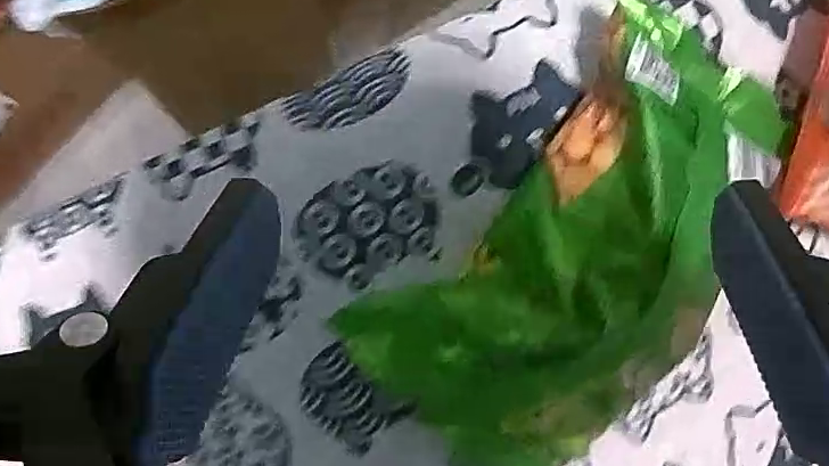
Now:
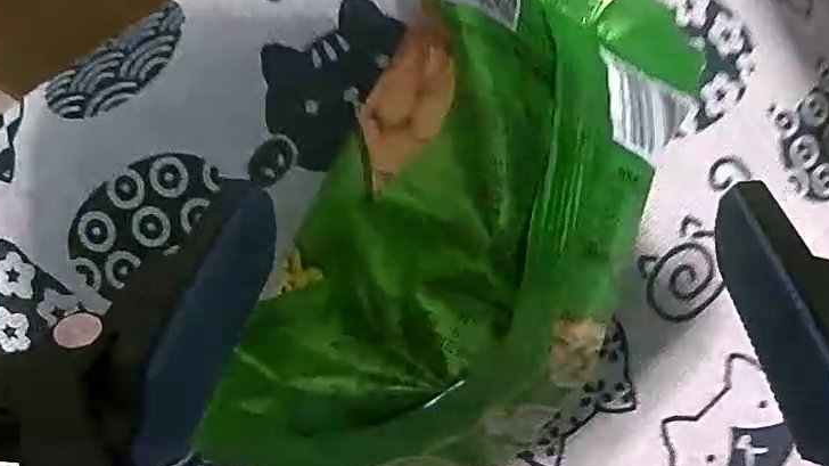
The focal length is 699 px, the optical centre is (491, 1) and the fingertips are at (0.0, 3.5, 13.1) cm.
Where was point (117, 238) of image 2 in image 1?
[337, 226]
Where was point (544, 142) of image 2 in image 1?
[687, 180]
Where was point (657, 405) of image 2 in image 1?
[728, 396]
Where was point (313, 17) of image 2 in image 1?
[513, 75]
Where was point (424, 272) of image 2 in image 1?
[594, 262]
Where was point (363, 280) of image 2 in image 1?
[545, 266]
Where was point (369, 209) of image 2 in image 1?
[555, 216]
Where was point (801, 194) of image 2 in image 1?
out of view
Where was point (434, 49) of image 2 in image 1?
[608, 109]
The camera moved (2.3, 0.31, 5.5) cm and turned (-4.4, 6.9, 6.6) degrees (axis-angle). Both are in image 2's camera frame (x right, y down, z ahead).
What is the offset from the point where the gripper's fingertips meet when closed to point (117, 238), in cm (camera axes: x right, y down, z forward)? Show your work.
Match in image 1: (337, 226)
Lens distortion: too large to triangulate
Depth by eye ≈ 13.2 cm
Right of the camera ≈ -8.2 cm
Down from the camera ≈ 5.2 cm
From the fingertips = (right, down, depth) − fingertips = (-8.2, 5.2, 13.2) − (0.0, 3.5, 13.1) = (-8.2, 1.7, 0.1) cm
If I closed now, would that point be between the fingertips? no
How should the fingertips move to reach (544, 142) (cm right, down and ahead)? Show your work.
Match in image 1: (687, 180)
Lens distortion: too large to triangulate
Depth by eye ≈ 11.6 cm
Right of the camera = (x − centre x) × depth ÷ focal length = (544 − 491) × 11.6 ÷ 699 = 0.9 cm
Down from the camera = (y − centre y) × depth ÷ focal length = (142 − 1) × 11.6 ÷ 699 = 2.3 cm
From the fingertips = (right, down, depth) − fingertips = (0.9, 2.3, 11.6) − (0.0, 3.5, 13.1) = (0.9, -1.2, -1.5) cm
If I closed now, would that point be between the fingertips? maybe
